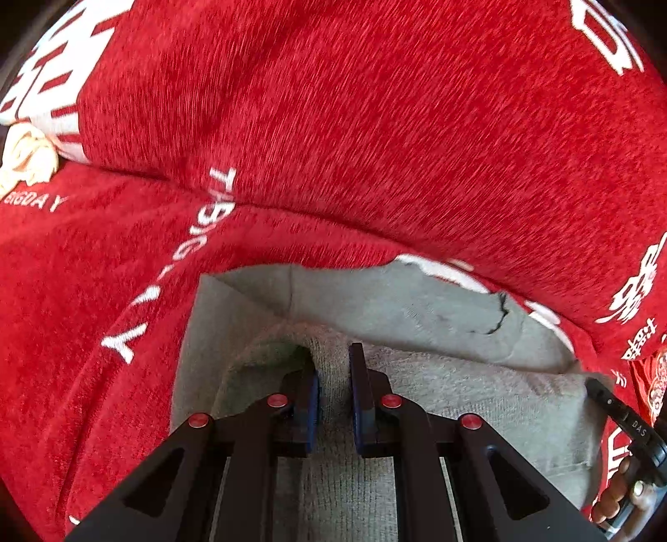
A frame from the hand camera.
Does pixel [246, 268] appear closer to the camera than pixel [387, 254] in this picture? Format: JSON
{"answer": true}
What's the depth to pixel [373, 100]? (in cm) Format: JSON
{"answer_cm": 13.2}
How far is pixel [330, 237] from where the picture was taken? (in cm) Format: JSON
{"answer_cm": 22.3}
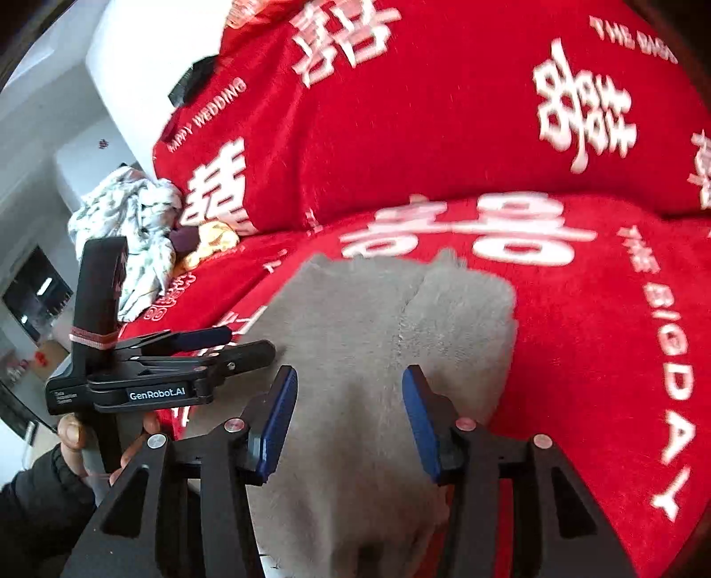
Does pixel [186, 238] appear closer to the camera than pixel [297, 194] in this picture? Format: JSON
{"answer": false}
What's the depth to pixel [408, 121]? (in cm) Format: JSON
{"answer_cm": 36.4}
How far is pixel [326, 97] from where the picture was taken? (in cm) Format: JSON
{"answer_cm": 41.0}
